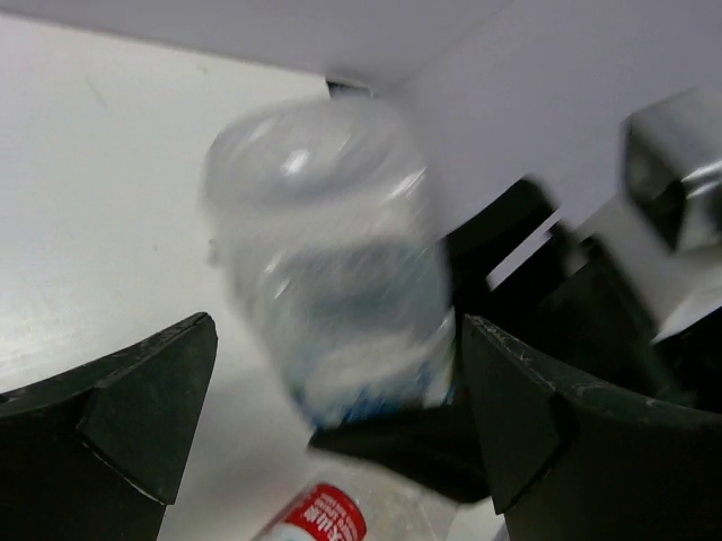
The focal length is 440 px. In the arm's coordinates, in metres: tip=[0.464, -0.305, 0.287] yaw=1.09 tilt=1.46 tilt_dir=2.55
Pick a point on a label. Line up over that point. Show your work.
Label: pixel (324, 515)
Going straight down, the gripper lands at: (336, 324)
Offset right in the picture ≈ 0.183 m (measured in the arm's xy plane; from this camera angle, the point appears left of the landing spot)
Offset up in the picture ≈ -0.051 m
Picture right, in the arm's axes = (cos(yaw), sin(yaw)) = (cos(1.09), sin(1.09)) = (0.462, 0.887)
Picture up, in the arm's axes = (-sin(yaw), cos(yaw)) = (-0.887, 0.462)
Move = offset right × picture right + offset up × picture up = 0.183 × (0.462, 0.887) + (-0.051) × (-0.887, 0.462) = (0.130, 0.139) m
New position = tip + move = (0.464, -0.305) + (0.130, 0.139) = (0.594, -0.166) m
Distance to move = √(0.130² + 0.139²) = 0.190 m
Lined up before the move (within 0.02 m)? 0.190 ≥ 0.02, so no
